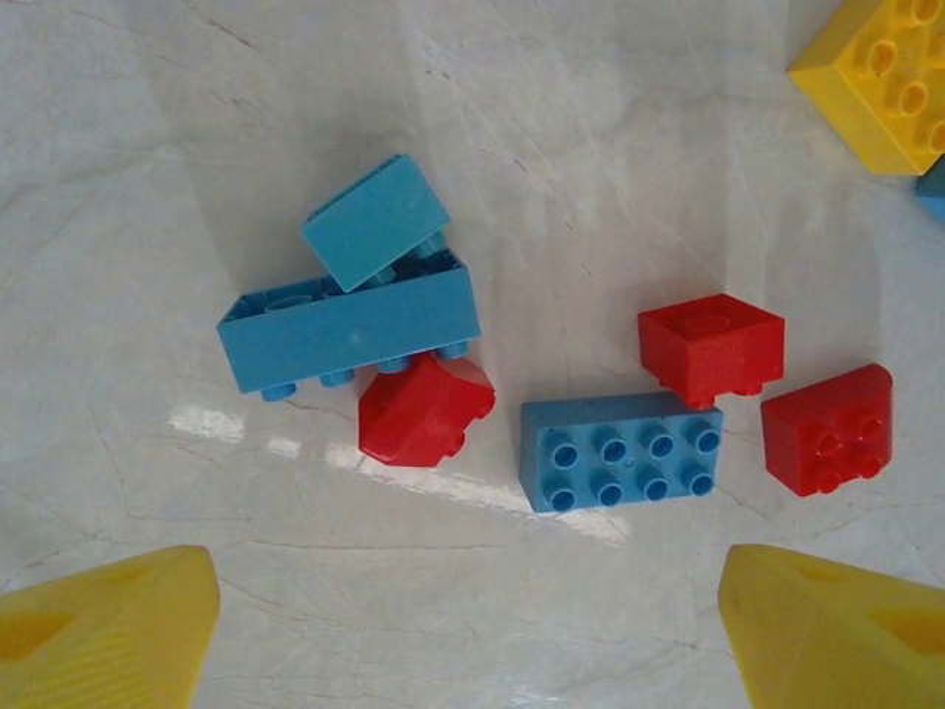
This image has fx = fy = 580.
(1) If the gripper moved sideways into the red lego @ [829, 429], which side of the gripper, left or right, would trail behind the contact, as the camera sees it? Answer in JSON.
Solution: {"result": "left"}
(2) Which direction, left or right, would the red lego @ [829, 429] travel in this view if relocated to the gripper's other side? Answer in JSON.
Solution: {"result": "left"}
(3) From the wrist camera's view, which side of the blue brick @ [293, 333] faces toward the gripper: right or left? Answer in JSON.
Solution: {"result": "right"}
(4) Which way would a fan aimed from the yellow brick @ [871, 70] at the blue brick @ [293, 333] push the air, right or left as seen by the camera? Answer in JSON.
Solution: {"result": "left"}
